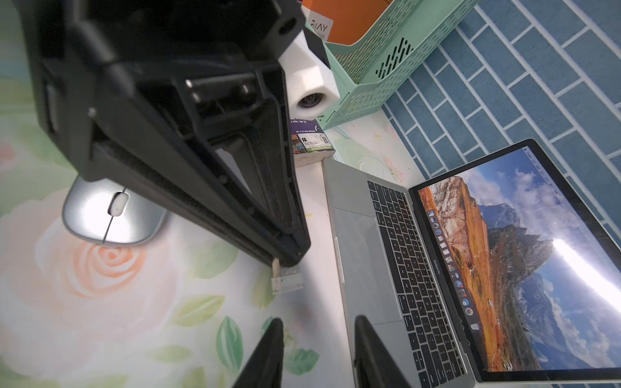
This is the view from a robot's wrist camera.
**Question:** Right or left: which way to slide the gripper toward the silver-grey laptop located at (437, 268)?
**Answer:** right

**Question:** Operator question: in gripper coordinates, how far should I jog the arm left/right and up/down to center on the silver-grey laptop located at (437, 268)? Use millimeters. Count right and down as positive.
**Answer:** (218, 186)

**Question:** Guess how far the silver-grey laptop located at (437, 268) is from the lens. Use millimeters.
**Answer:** 388

